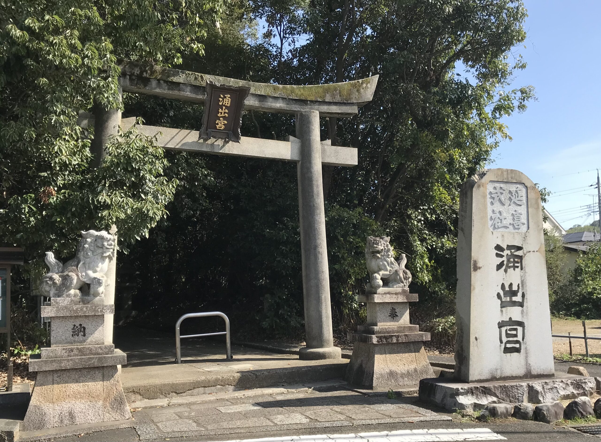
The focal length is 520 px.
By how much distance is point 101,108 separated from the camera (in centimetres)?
730

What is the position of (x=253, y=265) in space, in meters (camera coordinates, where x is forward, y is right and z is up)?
(12.20, -1.10, -1.04)

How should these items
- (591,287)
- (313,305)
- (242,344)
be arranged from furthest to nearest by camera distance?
(591,287)
(242,344)
(313,305)

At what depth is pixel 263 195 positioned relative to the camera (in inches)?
462

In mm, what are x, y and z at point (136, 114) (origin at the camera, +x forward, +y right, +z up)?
(11055, -3505, 2265)

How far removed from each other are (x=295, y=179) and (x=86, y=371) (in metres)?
7.39

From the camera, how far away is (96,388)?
535 centimetres

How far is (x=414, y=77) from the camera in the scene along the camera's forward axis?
1167 centimetres

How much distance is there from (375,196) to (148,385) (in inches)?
326

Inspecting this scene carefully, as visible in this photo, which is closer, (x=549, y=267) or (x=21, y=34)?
(x=21, y=34)

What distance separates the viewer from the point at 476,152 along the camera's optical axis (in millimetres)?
13406

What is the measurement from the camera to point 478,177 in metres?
6.09

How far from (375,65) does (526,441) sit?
29.9 feet

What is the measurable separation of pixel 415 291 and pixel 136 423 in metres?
8.97

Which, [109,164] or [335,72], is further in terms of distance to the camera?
[335,72]

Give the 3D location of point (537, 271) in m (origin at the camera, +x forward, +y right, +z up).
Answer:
(6.17, 2.82, -0.60)

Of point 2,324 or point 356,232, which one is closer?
point 2,324

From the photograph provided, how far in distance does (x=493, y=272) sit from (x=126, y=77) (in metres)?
5.73

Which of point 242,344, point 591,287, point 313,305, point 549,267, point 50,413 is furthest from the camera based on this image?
point 549,267

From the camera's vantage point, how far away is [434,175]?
39.4 ft

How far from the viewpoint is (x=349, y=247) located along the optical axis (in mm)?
11023

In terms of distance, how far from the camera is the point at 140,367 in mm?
7684

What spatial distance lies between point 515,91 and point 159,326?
12.1 metres
